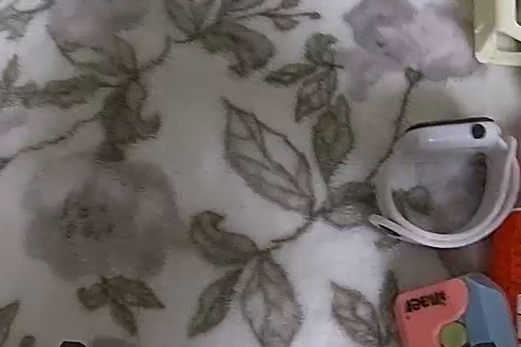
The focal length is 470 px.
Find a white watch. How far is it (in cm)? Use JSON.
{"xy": [479, 135], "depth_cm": 15.3}
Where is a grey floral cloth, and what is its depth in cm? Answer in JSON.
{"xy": [95, 72], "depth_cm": 19.9}
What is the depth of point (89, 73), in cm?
19.9
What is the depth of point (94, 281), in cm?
18.2
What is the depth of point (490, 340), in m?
0.14
